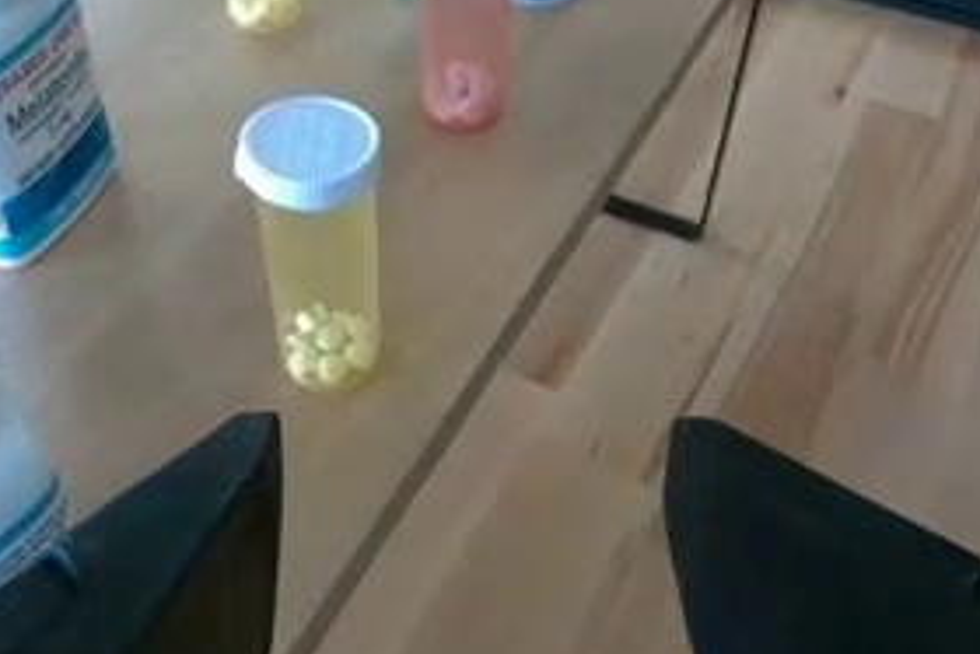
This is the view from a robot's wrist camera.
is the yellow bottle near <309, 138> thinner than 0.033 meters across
Yes.

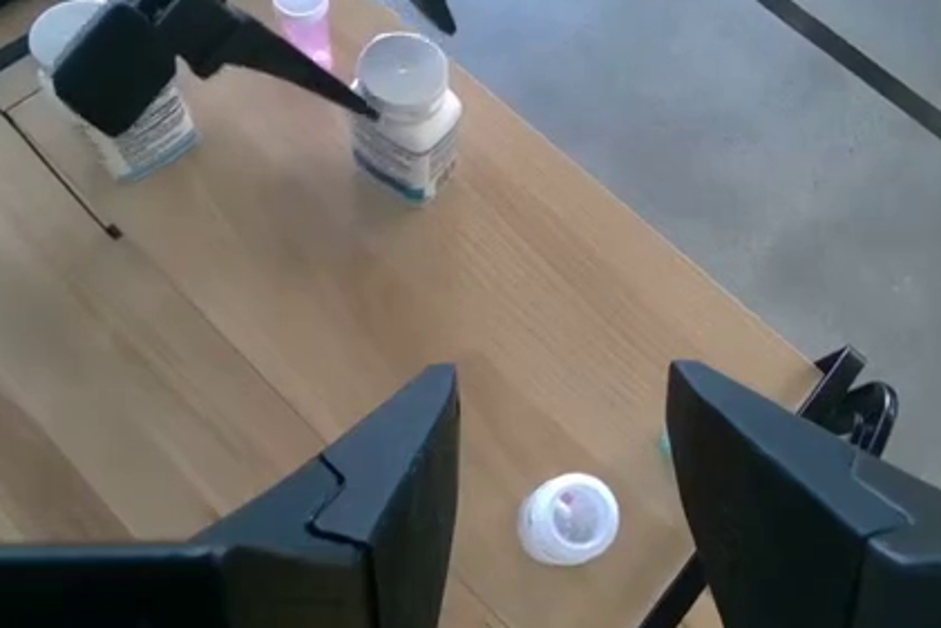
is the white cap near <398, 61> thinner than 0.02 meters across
No.

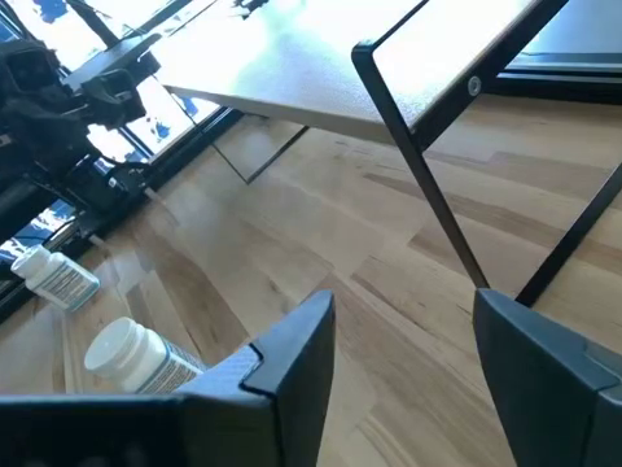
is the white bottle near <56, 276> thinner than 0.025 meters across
No.

